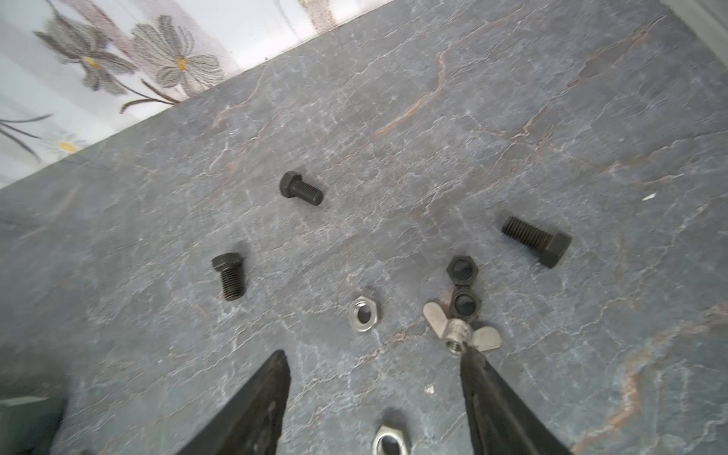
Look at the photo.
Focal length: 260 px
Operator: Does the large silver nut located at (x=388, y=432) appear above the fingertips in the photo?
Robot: No.
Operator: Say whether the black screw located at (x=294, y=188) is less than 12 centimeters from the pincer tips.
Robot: no
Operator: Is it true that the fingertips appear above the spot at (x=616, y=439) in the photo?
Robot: Yes.
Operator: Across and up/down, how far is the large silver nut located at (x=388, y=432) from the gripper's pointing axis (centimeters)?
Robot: The gripper should go 1.1 centimeters to the right and 11.1 centimeters down.
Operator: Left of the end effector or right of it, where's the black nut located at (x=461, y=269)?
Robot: From what I can see, right.
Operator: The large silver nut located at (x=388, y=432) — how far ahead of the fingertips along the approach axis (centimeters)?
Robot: 3.2 centimeters ahead.
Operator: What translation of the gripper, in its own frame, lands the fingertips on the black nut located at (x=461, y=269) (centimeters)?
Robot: The TCP reaches the black nut located at (x=461, y=269) after a tool-frame translation of 6.9 centimeters to the right, 3.3 centimeters down and 9.6 centimeters forward.
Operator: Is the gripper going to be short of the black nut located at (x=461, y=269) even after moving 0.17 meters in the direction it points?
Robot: no
